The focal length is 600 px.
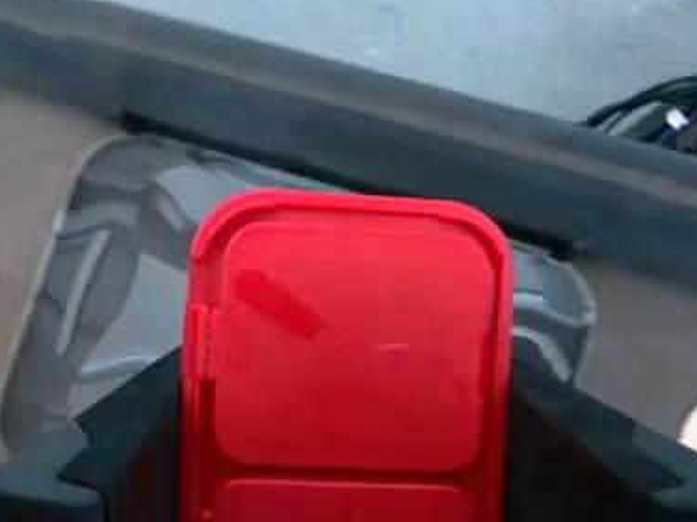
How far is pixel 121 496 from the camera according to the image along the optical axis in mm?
61

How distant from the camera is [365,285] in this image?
0.277 ft

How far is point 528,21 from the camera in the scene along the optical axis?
3.734 feet

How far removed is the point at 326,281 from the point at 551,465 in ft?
0.123

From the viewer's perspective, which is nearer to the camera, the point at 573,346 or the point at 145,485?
the point at 145,485

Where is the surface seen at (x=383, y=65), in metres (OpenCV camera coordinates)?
(0.061, -0.362, 1.130)

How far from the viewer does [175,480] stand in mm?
81

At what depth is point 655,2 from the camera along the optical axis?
1139 mm

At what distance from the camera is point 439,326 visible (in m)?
0.086

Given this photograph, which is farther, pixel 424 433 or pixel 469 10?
pixel 469 10

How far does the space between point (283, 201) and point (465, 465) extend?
0.045 meters

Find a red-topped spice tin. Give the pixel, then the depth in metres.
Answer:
[352,365], 0.084 metres

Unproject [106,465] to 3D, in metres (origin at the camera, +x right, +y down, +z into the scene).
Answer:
(-0.026, 0.022, 0.061)

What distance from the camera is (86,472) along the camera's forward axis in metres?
0.059

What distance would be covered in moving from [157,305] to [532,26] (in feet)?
3.653

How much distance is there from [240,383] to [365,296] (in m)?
0.021

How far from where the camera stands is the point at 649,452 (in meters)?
0.070

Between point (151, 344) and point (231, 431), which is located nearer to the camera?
point (231, 431)
